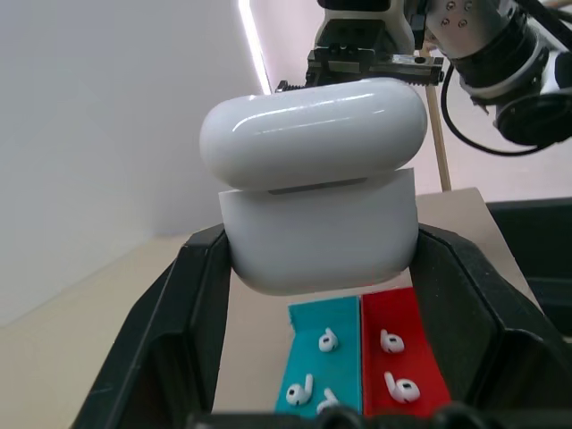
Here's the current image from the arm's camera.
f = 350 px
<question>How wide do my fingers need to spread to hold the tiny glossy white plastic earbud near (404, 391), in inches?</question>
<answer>Roughly 0.6 inches.</answer>
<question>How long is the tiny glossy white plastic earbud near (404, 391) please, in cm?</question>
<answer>Roughly 2.3 centimetres.</answer>
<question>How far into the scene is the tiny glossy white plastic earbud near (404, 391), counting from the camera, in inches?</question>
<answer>Roughly 9.2 inches.</answer>
